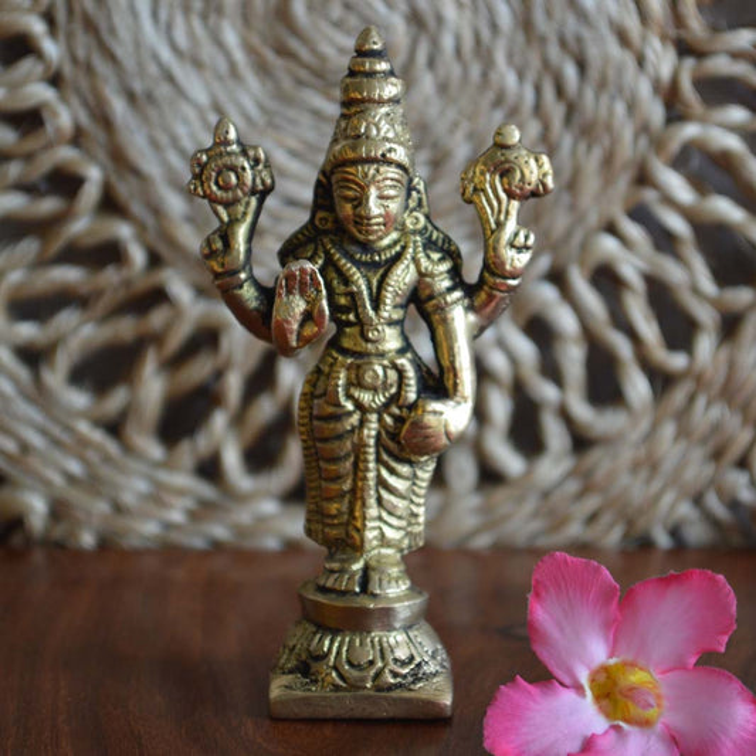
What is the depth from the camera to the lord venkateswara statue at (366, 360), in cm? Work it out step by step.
Edges: (393, 69), (271, 703)
True size parallel to the image plane ≈ 11.9 cm
Size in the image = √((393 - 271)² + (703 - 69)²) = 646 px
Focal length ≈ 2190 px
Distance = focal length × true size / size in the image = 2190 × 11.9 / 646 = 40.3 cm
